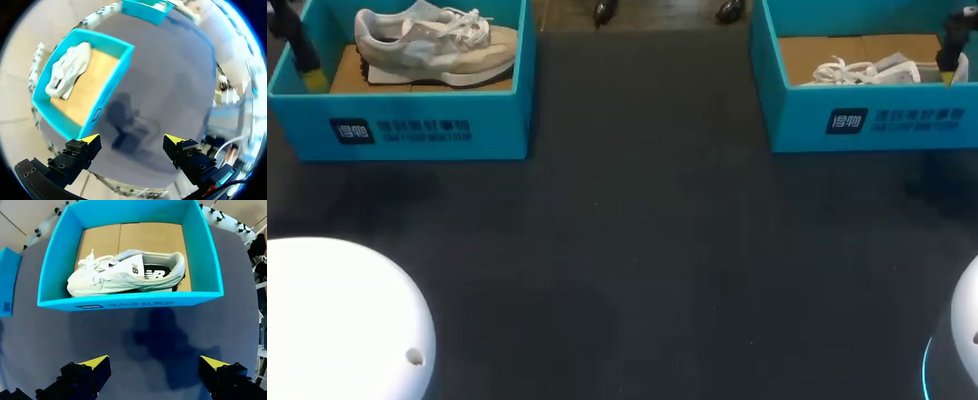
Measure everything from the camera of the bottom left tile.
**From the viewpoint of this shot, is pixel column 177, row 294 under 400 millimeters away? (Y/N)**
Y

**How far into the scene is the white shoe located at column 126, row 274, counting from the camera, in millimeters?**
224 millimeters

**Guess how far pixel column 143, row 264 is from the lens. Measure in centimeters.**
29.7 centimeters

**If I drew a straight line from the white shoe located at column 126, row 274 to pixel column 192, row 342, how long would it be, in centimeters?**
25.4 centimeters

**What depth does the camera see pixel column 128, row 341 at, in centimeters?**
31.6 centimeters

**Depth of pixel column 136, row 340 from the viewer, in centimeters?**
31.5 centimeters

